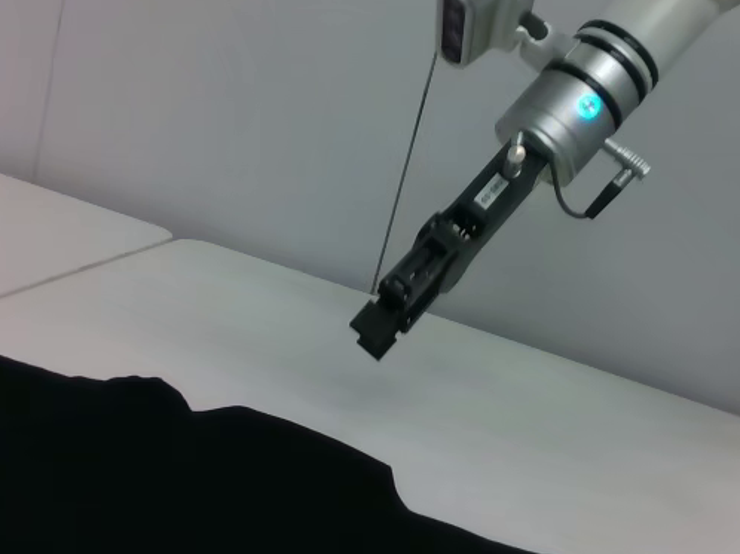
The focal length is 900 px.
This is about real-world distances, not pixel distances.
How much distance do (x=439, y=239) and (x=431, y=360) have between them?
0.235 meters

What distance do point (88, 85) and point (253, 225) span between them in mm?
209

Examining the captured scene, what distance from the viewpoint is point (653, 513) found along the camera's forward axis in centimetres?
55.7

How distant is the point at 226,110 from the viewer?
0.853m

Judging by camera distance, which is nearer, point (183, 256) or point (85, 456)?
point (85, 456)

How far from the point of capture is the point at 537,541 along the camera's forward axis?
488 millimetres

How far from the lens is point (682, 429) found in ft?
2.340

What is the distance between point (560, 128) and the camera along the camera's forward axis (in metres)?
0.501

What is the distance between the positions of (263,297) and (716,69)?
42.3cm

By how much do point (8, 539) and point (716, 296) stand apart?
622 millimetres

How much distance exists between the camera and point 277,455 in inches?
19.30

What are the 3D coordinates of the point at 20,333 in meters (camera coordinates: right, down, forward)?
(-0.218, 0.035, 0.572)

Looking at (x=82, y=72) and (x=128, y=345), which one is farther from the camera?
(x=82, y=72)

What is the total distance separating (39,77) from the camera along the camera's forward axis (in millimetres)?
887

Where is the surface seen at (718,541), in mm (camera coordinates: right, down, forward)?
(206, 156, 543)

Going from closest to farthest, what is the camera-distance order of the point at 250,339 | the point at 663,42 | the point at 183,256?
the point at 663,42
the point at 250,339
the point at 183,256

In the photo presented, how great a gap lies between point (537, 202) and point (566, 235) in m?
0.040

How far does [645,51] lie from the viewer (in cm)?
51.3

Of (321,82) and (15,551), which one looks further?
(321,82)

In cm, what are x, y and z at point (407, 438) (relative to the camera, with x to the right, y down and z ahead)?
(2.4, 10.1, 56.8)

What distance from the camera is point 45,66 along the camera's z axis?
882 millimetres

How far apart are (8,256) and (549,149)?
0.427 metres

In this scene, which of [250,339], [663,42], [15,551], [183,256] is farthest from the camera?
[183,256]
